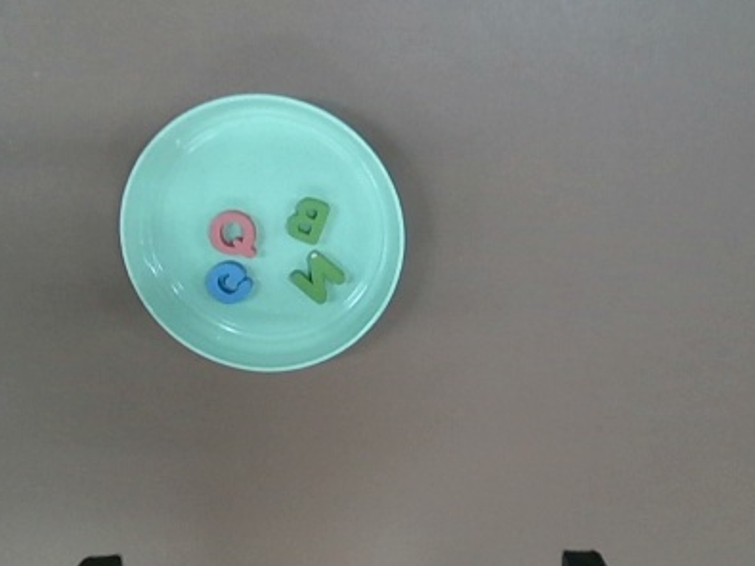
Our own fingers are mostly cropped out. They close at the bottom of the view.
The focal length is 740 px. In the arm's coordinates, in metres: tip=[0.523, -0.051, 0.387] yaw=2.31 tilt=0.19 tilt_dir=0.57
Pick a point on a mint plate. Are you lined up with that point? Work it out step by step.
Mint plate: at (199, 159)
Where the gripper would land: (387, 221)
Offset right in the picture ≈ -0.132 m
Offset up in the picture ≈ 0.045 m
Picture right, in the arm's axes = (cos(yaw), sin(yaw)) = (cos(2.31), sin(2.31)) = (-0.674, 0.739)
Picture up, in the arm's axes = (-sin(yaw), cos(yaw)) = (-0.739, -0.674)
Move = offset right × picture right + offset up × picture up = -0.132 × (-0.674, 0.739) + 0.045 × (-0.739, -0.674) = (0.056, -0.128) m
New position = tip + move = (0.523, -0.051) + (0.056, -0.128) = (0.579, -0.179) m
Distance to move = √(0.056² + (-0.128)²) = 0.140 m
Lined up (within 0.02 m)? 0.140 ≥ 0.02, so no
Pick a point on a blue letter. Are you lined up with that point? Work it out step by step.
Blue letter: at (230, 283)
Where the gripper would land: (387, 221)
Offset right in the picture ≈ -0.116 m
Offset up in the picture ≈ -0.046 m
Picture right, in the arm's axes = (cos(yaw), sin(yaw)) = (cos(2.31), sin(2.31)) = (-0.674, 0.739)
Picture up, in the arm's axes = (-sin(yaw), cos(yaw)) = (-0.739, -0.674)
Move = offset right × picture right + offset up × picture up = -0.116 × (-0.674, 0.739) + (-0.046) × (-0.739, -0.674) = (0.112, -0.055) m
New position = tip + move = (0.523, -0.051) + (0.112, -0.055) = (0.635, -0.106) m
Distance to move = √(0.112² + (-0.055)²) = 0.125 m
Lined up (within 0.02 m)? 0.125 ≥ 0.02, so no
